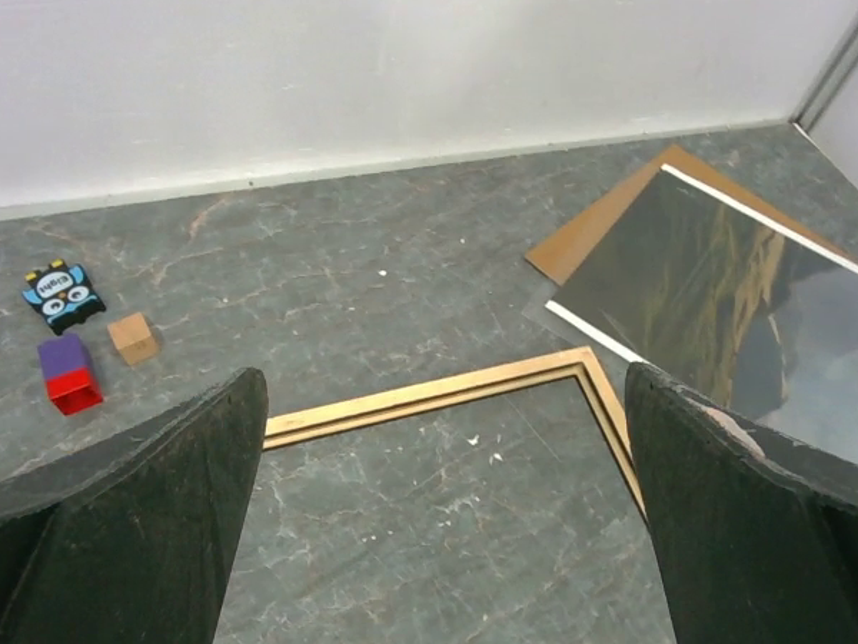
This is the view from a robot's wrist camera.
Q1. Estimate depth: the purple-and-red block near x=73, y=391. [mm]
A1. That's 499 mm.

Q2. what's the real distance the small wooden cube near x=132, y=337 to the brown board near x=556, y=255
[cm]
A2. Estimated: 42.4 cm.

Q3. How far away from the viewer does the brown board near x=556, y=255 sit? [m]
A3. Its depth is about 0.672 m.

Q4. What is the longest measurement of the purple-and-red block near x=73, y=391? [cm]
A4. I'd guess 6.4 cm.

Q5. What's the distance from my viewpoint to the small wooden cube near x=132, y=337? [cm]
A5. 53.8 cm or so.

